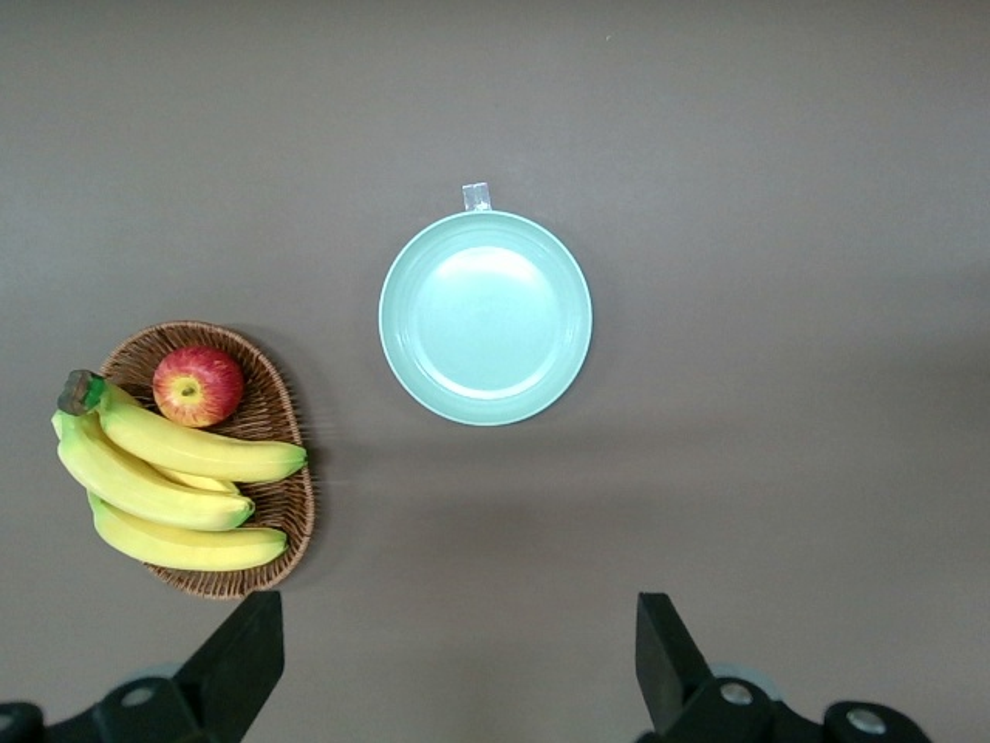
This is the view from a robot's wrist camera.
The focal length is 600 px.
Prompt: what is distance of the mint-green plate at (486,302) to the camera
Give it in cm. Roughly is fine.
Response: ~57 centimeters.

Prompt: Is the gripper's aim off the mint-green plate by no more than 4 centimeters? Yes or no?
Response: No.

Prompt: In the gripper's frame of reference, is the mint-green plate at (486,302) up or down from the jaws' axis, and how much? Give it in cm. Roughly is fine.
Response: Up 10 centimeters.

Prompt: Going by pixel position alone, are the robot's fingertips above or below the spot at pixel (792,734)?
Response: Above.

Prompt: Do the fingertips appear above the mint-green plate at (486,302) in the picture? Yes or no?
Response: No.

